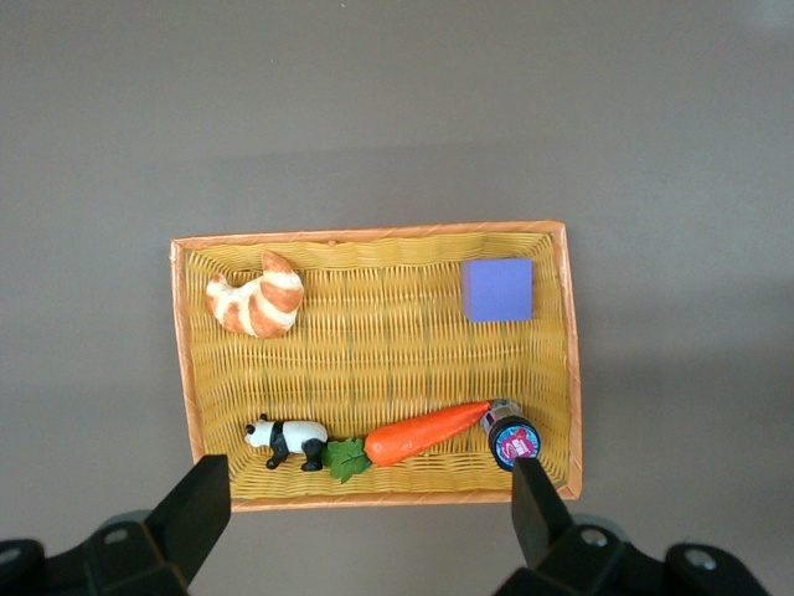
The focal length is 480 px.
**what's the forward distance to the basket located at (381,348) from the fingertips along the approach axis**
37.4 cm.

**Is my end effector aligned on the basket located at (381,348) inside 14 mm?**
No.

